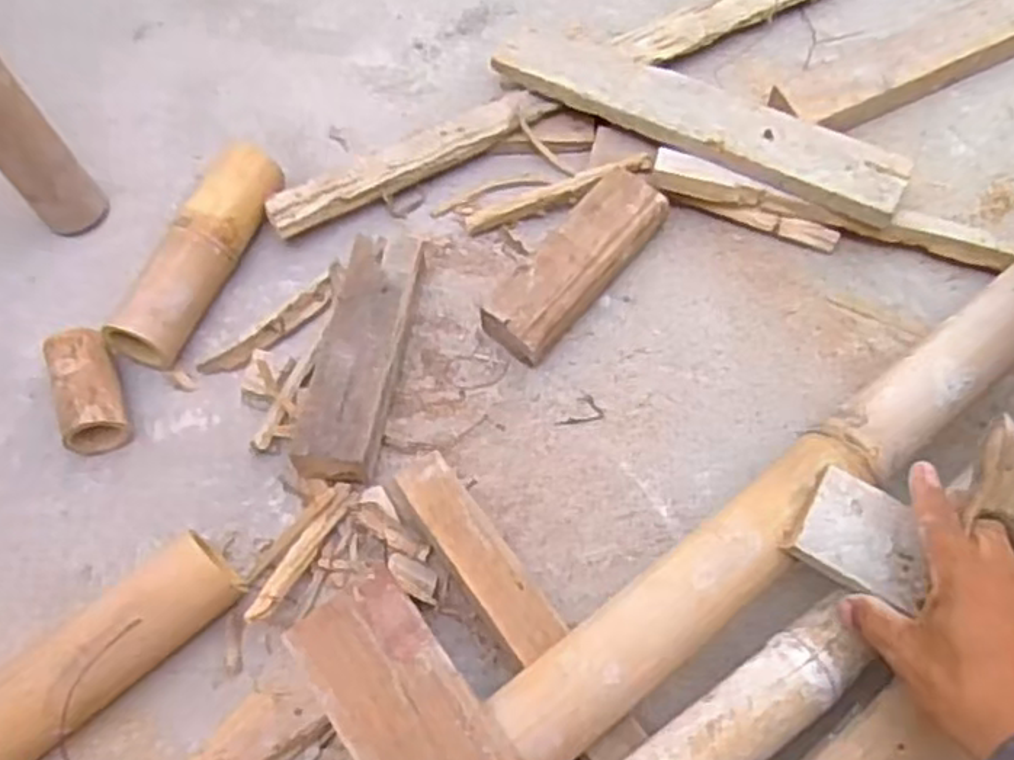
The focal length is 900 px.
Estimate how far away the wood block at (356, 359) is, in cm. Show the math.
Edges: (394, 236), (328, 481)
True size ≈ 21.1 cm
Size in the image = √((394 - 328)² + (481 - 236)²) = 254 px
Distance from the camera = focal length × true size / size in the image = 900 × 21.1 / 254 = 74.8 cm
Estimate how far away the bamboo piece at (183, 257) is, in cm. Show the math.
Edges: (261, 149), (129, 359)
True size ≈ 21.7 cm
Size in the image = √((261 - 129)² + (359 - 149)²) = 248 px
Distance from the camera = focal length × true size / size in the image = 900 × 21.7 / 248 = 78.8 cm
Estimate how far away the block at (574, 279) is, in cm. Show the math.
Edges: (649, 182), (499, 343)
True size ≈ 19.2 cm
Size in the image = √((649 - 499)² + (343 - 182)²) = 220 px
Distance from the camera = focal length × true size / size in the image = 900 × 19.2 / 220 = 78.5 cm
